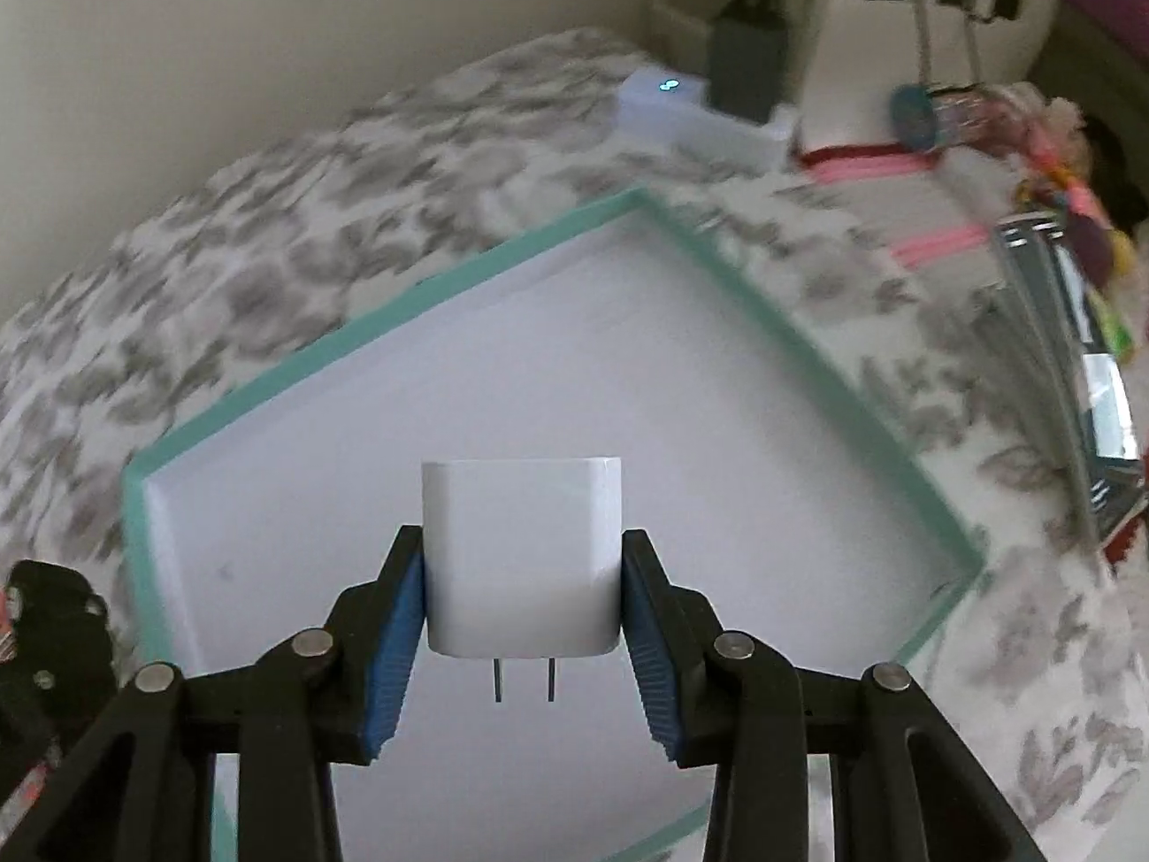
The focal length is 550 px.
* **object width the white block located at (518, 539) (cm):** 3.8
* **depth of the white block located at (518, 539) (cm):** 10.2
